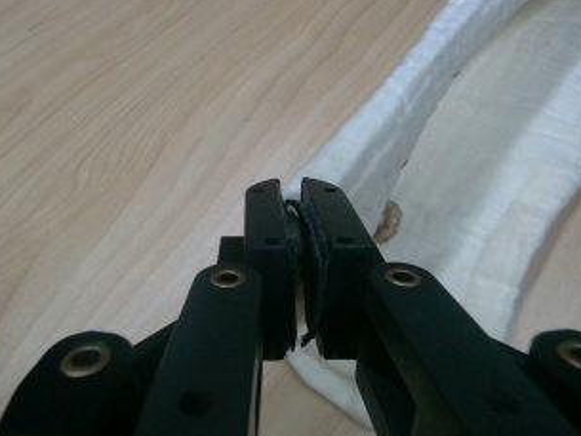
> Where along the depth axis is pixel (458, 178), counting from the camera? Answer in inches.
7.7 in
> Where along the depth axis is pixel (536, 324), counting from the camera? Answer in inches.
6.4 in
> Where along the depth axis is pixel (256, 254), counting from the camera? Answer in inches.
3.2 in
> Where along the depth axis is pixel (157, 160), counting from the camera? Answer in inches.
8.3 in
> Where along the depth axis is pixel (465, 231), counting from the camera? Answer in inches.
7.2 in
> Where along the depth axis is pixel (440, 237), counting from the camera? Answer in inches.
7.2 in
